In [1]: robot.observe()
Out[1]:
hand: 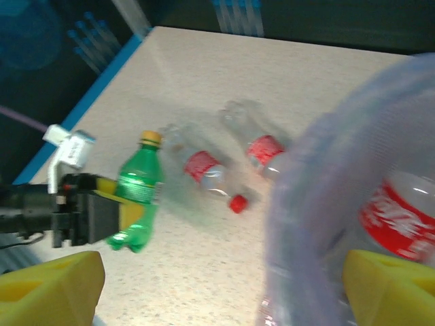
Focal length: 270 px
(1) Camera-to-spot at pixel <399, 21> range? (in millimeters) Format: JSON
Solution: {"estimate_mm": 480}
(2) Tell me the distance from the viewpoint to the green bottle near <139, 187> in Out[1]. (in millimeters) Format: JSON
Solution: {"estimate_mm": 339}
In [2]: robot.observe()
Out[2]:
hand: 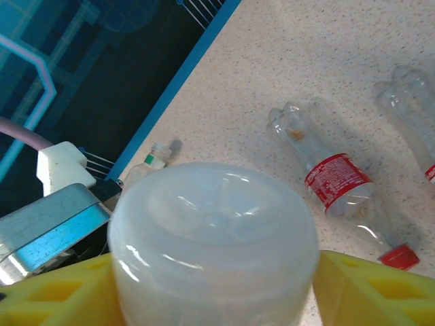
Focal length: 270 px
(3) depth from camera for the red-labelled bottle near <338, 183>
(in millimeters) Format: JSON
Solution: {"estimate_mm": 283}
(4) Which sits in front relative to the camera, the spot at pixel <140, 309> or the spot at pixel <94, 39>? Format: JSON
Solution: {"estimate": "spot at pixel <140, 309>"}
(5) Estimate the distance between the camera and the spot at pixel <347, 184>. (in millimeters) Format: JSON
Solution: {"estimate_mm": 278}
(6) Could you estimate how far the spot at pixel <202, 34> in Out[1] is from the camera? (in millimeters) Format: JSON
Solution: {"estimate_mm": 744}
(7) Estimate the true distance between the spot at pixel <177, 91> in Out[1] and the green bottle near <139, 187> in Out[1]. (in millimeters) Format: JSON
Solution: {"estimate_mm": 392}
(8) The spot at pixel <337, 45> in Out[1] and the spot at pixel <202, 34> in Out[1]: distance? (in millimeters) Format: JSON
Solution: {"estimate_mm": 361}
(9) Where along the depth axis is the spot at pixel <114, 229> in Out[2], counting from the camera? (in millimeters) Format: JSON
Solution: {"estimate_mm": 81}
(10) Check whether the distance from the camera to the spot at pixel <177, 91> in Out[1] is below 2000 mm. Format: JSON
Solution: {"estimate": true}
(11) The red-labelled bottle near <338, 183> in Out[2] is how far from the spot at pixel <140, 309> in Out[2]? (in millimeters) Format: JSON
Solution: {"estimate_mm": 257}
